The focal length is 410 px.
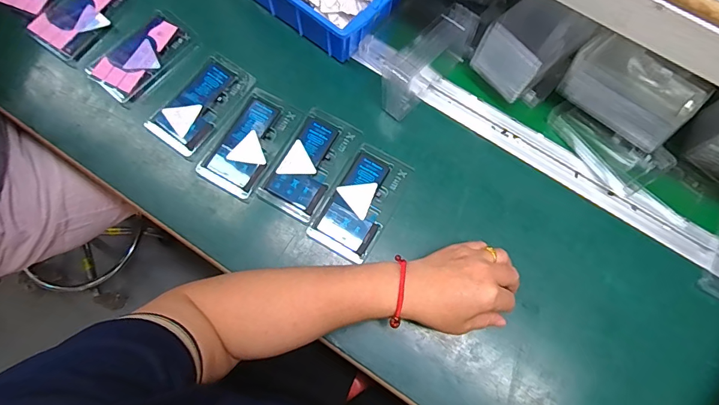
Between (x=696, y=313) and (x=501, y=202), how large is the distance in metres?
0.233

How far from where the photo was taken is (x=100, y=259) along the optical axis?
108.9 cm

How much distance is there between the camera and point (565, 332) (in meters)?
0.444

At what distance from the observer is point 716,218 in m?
0.473

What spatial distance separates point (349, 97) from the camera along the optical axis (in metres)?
0.510

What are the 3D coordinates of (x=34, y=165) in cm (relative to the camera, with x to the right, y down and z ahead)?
(-50.2, -5.8, 63.9)

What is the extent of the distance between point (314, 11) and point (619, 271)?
17.73 inches

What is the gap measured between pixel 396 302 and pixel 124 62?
0.439 meters

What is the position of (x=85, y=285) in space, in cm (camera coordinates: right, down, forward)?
(-68.6, 20.8, 103.4)

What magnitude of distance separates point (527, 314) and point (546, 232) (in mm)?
97

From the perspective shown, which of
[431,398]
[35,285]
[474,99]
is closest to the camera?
[431,398]

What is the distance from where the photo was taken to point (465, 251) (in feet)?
1.325

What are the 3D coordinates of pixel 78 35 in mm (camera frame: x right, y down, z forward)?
(-358, -213, 525)

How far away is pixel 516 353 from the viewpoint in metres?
0.434

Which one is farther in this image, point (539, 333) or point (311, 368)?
point (311, 368)

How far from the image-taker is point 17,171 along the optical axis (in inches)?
24.52

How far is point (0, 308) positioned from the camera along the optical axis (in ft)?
3.518

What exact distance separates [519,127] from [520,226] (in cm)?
12.7

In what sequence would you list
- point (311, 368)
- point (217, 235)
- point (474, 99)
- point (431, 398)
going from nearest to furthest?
1. point (431, 398)
2. point (217, 235)
3. point (474, 99)
4. point (311, 368)

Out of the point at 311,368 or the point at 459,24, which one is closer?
the point at 459,24

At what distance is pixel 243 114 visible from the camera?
499 mm

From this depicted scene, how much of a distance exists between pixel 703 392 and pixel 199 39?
68.9 centimetres

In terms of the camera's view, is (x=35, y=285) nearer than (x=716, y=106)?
No
